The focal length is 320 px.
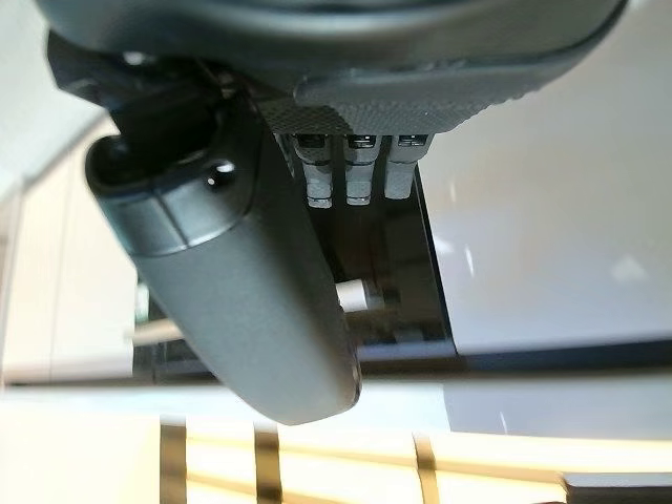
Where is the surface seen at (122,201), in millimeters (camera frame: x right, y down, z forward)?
(-35, -10, 52)

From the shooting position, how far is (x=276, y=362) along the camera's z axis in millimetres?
79

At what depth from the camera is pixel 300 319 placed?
0.073m

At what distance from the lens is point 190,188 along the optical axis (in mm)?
52

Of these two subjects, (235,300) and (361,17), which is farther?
(235,300)

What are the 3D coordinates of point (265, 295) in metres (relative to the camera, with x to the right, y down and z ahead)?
(-0.014, 0.007, 0.066)

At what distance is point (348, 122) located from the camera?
7.7 centimetres

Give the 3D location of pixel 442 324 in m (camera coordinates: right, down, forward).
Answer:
(0.105, 0.061, 0.312)

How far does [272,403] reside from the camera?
0.299 feet

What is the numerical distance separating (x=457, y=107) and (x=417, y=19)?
0.027 m

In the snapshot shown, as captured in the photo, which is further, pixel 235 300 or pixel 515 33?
pixel 235 300

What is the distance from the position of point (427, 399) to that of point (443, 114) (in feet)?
0.935

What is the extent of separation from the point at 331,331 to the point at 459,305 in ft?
0.846

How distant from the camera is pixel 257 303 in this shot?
0.218 feet

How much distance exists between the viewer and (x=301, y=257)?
0.069m

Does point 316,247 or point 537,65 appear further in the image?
point 316,247

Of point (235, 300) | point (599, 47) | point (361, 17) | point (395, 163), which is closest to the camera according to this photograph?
point (361, 17)

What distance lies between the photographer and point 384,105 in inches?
2.56

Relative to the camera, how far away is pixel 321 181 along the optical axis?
156 millimetres

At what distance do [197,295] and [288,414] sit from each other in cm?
5.4

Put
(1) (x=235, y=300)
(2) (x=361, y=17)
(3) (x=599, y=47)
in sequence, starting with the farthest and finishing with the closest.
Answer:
(3) (x=599, y=47) > (1) (x=235, y=300) > (2) (x=361, y=17)

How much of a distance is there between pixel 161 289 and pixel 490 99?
74mm

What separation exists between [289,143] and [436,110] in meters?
0.080
